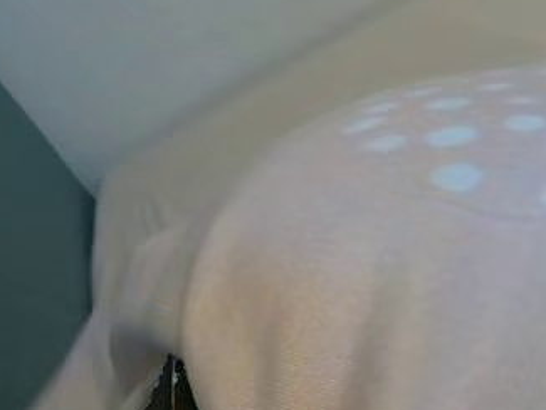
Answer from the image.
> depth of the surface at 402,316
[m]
Approx. 0.084 m.
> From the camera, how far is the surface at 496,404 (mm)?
Approx. 77 mm.
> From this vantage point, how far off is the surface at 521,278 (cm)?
Approx. 9.0 cm.
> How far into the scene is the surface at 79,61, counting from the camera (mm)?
Approx. 795 mm.
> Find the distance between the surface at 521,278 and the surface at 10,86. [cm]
Approx. 78.7 cm.
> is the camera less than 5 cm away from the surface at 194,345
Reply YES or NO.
NO.
